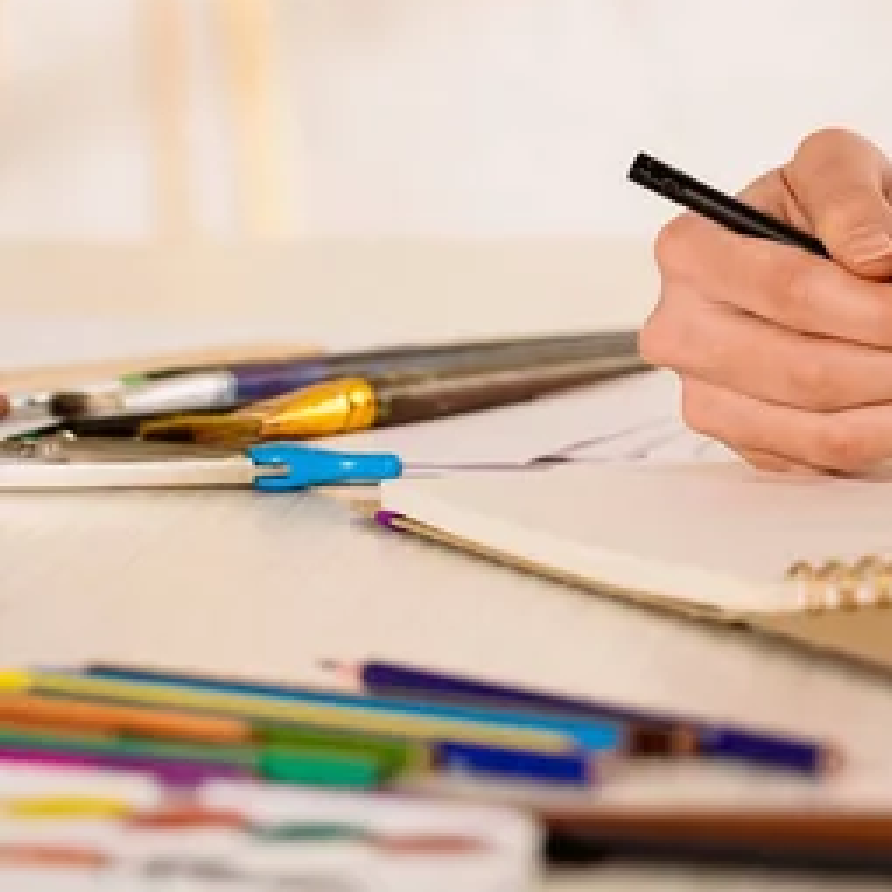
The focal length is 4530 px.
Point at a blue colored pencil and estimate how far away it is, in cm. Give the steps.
Position in the image: (369, 701)
Edge pixels: (82, 673), (627, 736)
Apparent span = sqrt((627 - 82)^2 + (736 - 673)^2) = 549 px
Real span ≈ 10.1 cm
Depth = focal length * real span / apparent span = 4530 * 10.1 / 549 = 83.3 cm
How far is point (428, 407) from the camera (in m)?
1.224
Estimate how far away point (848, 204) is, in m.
1.148
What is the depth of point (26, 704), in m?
0.846
